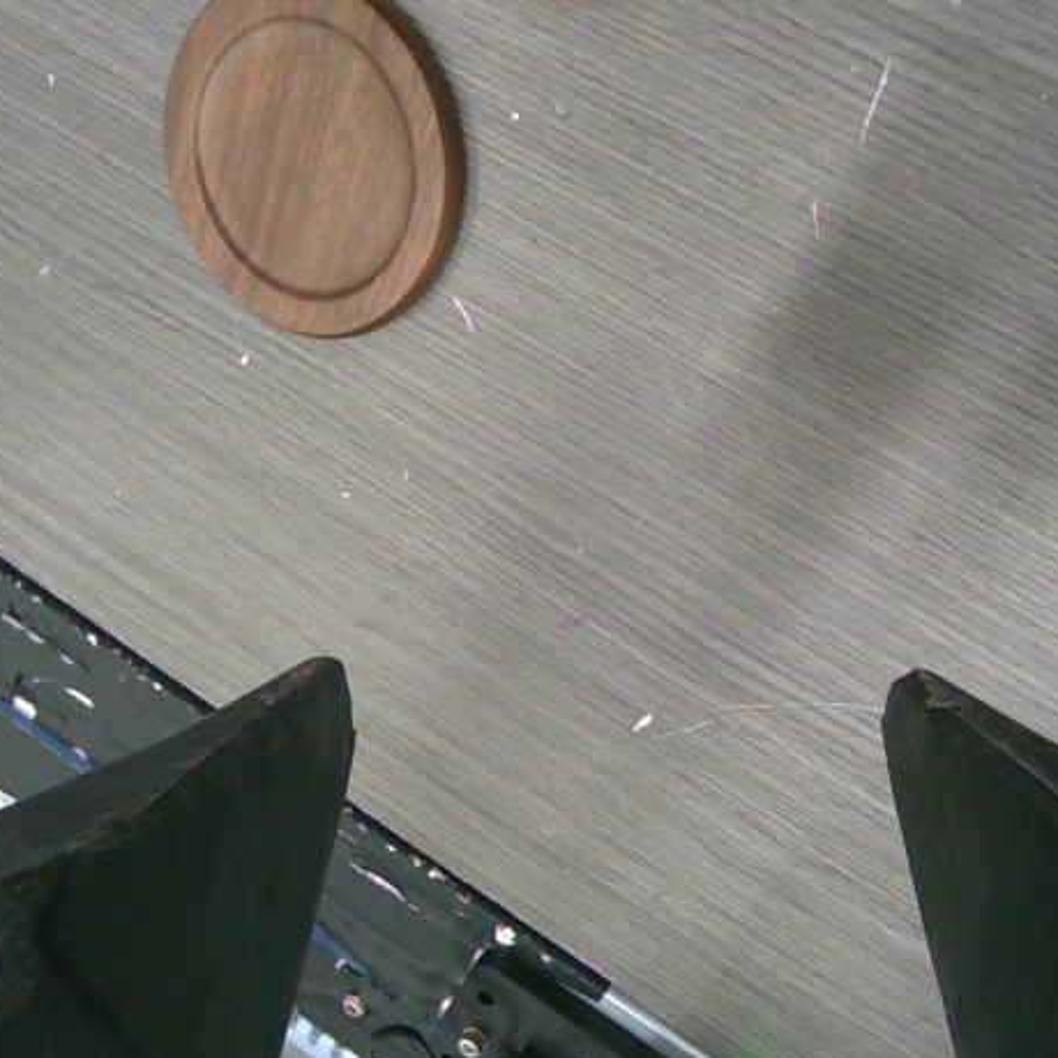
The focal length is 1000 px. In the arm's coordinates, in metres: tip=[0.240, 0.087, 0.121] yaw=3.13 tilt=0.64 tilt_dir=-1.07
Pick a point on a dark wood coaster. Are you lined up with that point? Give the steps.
Dark wood coaster: at (312, 121)
Where the gripper would land if lowered vertically: (776, 499)
Error right in the image: about -0.123 m
Error up in the image: about 0.091 m
Image right, in the arm's axes = (cos(yaw), sin(yaw)) = (cos(3.13), sin(3.13)) = (-1.000, 0.012)
Image up, in the arm's axes = (-sin(yaw), cos(yaw)) = (-0.012, -1.000)
Move = error right * image right + error up * image up = -0.123 * (-1.000, 0.012) + 0.091 * (-0.012, -1.000) = (0.122, -0.092) m
Target = tip + move = (0.240, 0.087) + (0.122, -0.092) = (0.362, -0.005) m
Distance to move = sqrt(0.122^2 + (-0.092)^2) = 0.153 m
Lined up (within 0.02 m)? 0.153 >= 0.02, so no
